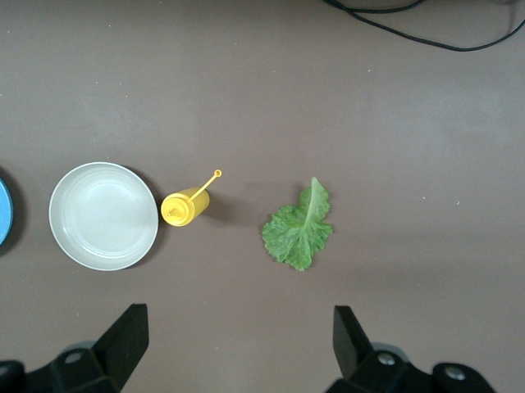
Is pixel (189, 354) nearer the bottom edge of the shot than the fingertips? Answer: Yes.
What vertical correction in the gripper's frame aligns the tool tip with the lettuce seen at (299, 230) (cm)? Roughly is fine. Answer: The up/down move of the end effector in its own frame that lines it up with the lettuce seen at (299, 230) is 5 cm down.
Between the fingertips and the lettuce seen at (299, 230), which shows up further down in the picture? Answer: In the picture, the fingertips appear further down.
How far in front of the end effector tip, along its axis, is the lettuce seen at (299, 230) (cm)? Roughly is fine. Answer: The fingertips would draw level with the lettuce seen at (299, 230) after a forward move of 40 cm.
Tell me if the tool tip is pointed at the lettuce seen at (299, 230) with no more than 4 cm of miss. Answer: No
